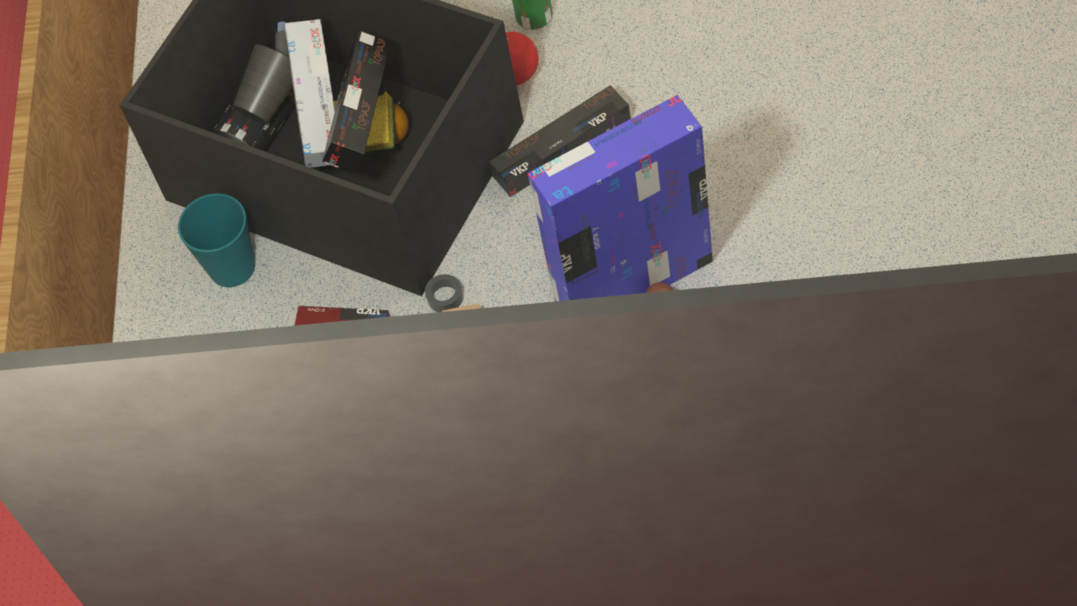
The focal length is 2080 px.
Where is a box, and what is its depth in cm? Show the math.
Location: (559, 138)
Edges: (496, 181), (624, 100)
Size in pixels = √((624 - 496)² + (181 - 100)²) = 151 px
True size ≈ 20.7 cm
Depth = focal length × true size / size in pixels = 2080 × 20.7 / 151 = 285.1 cm
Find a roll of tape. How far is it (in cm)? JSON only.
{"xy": [442, 283], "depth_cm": 270.3}
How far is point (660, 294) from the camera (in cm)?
199.3
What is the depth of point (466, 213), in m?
2.753
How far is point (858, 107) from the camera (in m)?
2.782
